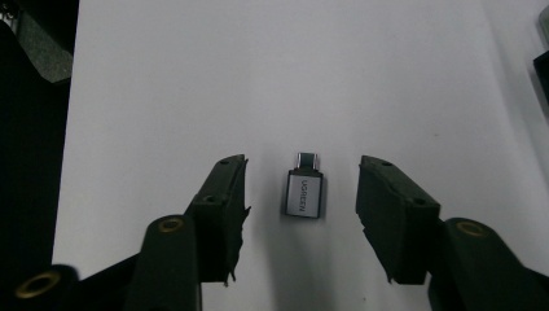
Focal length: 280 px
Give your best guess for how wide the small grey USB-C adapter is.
Approx. 1.4 cm.
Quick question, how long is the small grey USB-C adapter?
Approx. 2.6 cm.
